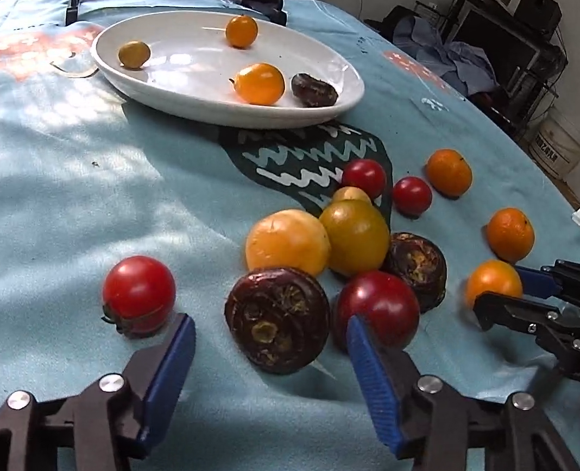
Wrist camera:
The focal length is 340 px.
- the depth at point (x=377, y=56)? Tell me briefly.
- Roughly 48.4 cm.
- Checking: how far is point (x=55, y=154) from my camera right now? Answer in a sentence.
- That's 16.2 cm.
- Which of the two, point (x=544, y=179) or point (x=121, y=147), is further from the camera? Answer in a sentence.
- Point (x=544, y=179) sits farther back.
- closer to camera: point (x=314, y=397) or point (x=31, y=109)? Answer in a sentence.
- The closer one is point (x=314, y=397).
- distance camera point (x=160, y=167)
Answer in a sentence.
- Point (x=160, y=167) sits about 18.4 cm away.
